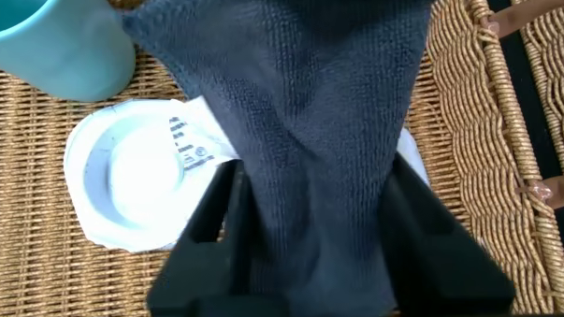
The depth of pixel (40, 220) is 8.5 inches.
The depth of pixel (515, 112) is 7.0 inches.
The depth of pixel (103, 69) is 7.8 inches.
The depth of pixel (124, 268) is 8.3 inches.
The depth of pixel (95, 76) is 7.8 inches.
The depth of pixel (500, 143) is 7.3 inches.
